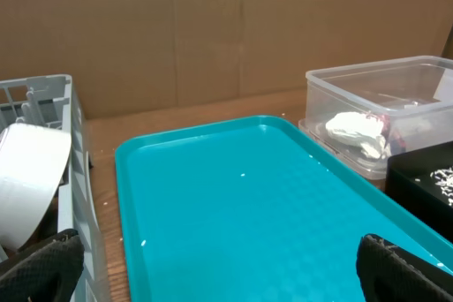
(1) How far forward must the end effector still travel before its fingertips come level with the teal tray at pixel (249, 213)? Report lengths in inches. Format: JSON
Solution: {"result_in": 8}
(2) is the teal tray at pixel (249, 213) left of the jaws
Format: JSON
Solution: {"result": false}
